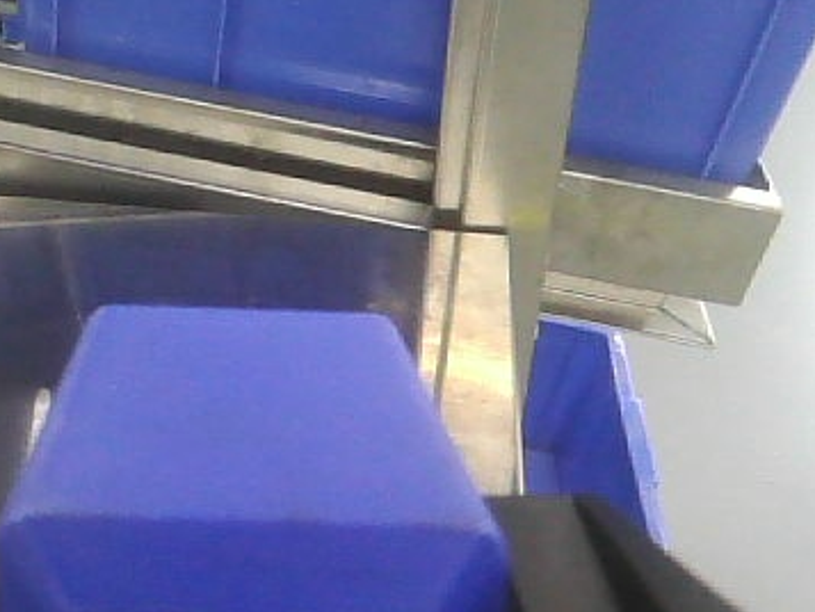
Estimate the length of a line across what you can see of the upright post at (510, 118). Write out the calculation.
Actual span: about 6.5 cm
Endpoints: (442, 110), (568, 126)
Span in the image = sqrt((568 - 442)^2 + (126 - 110)^2) = 127 px
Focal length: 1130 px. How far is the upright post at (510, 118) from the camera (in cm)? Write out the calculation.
Depth = focal length * actual span / span in the image = 1130 * 6.5 / 127 = 57.8 cm
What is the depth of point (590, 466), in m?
1.141
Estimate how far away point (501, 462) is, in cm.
46.4
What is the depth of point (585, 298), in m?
0.704
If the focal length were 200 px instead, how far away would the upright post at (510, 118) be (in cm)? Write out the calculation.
Depth = focal length * actual span / span in the image = 200 * 6.5 / 127 = 10.2 cm
